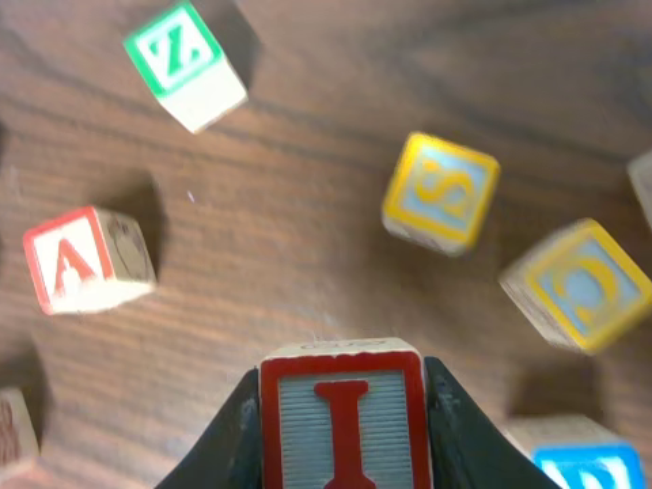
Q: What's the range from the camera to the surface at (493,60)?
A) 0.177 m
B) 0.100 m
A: A)
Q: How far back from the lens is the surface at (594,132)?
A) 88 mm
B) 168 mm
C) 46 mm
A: B)
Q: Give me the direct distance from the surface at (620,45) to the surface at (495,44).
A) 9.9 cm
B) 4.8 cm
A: B)
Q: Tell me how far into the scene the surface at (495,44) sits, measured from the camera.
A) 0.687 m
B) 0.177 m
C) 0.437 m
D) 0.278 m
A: B)
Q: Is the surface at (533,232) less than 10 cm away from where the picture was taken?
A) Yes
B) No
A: B)
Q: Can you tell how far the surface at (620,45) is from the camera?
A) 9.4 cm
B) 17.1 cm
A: B)
